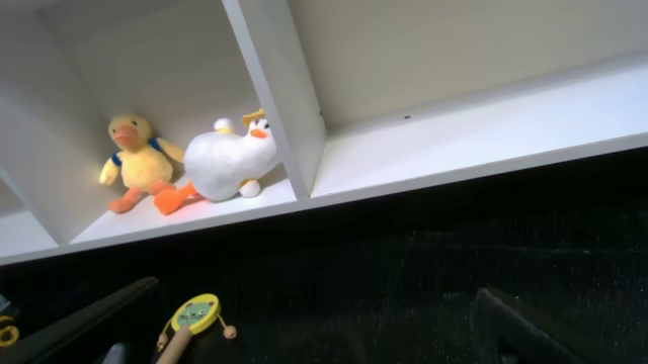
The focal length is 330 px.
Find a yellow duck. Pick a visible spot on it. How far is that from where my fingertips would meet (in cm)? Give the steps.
Where the fingertips would meet: at (323, 287), depth ~ 9.9 cm
Yellow duck: at (147, 170), depth ~ 44.5 cm
Ahead = object depth - fingertip depth = 44.5 - 9.9 = 34.6 cm
Right of the fingertips ~ -23.6 cm
Down from the fingertips ~ -5.1 cm
Straight-line distance = sqrt(ahead**2 + right**2 + down**2) = sqrt(34.6**2 + (-23.6)**2 + (-5.1)**2) = 42.2 cm
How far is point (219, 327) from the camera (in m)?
0.325
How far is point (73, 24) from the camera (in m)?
0.423
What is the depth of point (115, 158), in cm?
45.1
